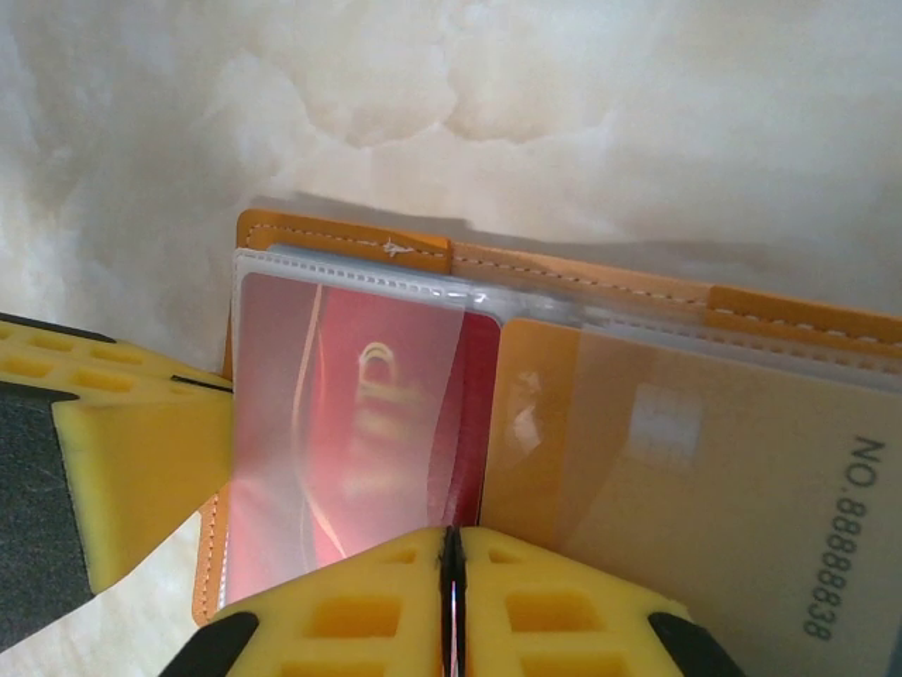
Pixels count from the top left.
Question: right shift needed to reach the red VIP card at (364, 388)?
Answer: no

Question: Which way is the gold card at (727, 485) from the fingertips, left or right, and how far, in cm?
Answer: 3.4 cm to the right

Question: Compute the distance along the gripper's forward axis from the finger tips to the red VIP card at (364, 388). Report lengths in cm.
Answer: 1.5 cm

